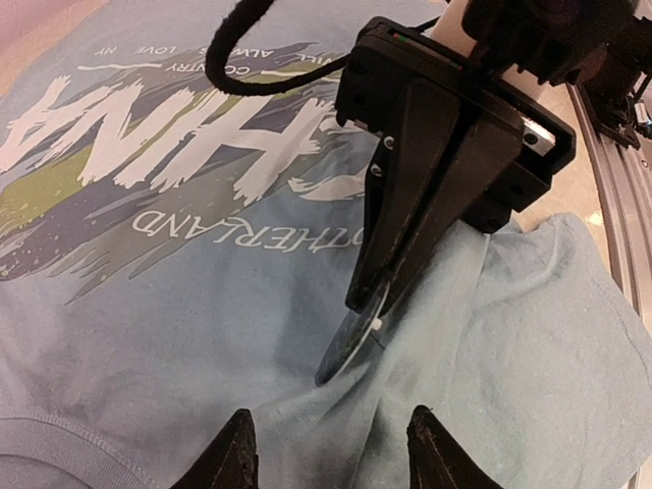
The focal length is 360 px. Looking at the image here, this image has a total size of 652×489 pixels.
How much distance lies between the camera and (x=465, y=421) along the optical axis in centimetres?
13.7

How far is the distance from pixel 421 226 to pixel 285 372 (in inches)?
3.16

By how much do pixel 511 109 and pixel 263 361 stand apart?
0.454 feet

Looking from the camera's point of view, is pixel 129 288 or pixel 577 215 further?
pixel 577 215

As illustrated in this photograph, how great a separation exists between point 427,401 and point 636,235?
23.6 centimetres

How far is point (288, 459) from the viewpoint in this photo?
0.116 m

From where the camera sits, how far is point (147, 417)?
0.412ft

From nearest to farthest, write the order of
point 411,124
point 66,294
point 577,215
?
1. point 411,124
2. point 66,294
3. point 577,215

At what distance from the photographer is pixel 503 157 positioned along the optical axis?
10.8 centimetres

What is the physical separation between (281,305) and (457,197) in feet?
0.300

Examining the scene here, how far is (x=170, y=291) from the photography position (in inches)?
6.21

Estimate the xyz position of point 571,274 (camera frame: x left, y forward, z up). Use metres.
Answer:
(-0.148, 0.184, -0.018)

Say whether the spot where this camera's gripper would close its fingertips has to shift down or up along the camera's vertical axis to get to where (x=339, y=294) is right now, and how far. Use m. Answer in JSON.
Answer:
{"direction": "up", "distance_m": 0.028}

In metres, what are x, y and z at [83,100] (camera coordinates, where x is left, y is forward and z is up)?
(0.200, 0.232, 0.119)

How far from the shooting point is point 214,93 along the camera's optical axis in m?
0.241

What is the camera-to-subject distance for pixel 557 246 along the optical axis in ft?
0.635

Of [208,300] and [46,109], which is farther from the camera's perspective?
[46,109]

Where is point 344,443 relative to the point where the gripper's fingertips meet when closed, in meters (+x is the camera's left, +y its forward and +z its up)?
(-0.005, 0.024, -0.022)

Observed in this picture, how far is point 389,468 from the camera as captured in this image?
0.381 feet

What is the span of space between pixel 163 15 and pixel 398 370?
0.423m

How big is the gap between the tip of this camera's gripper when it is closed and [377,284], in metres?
0.043

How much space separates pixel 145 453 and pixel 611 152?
1.420ft

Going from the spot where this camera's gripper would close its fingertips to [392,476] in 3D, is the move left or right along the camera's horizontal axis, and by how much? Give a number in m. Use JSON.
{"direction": "right", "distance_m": 0.023}

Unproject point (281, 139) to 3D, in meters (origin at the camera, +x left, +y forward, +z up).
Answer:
(0.028, 0.218, 0.066)

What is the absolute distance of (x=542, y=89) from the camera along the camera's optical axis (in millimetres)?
113

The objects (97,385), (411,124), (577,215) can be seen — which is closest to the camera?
(411,124)

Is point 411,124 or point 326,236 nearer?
point 411,124
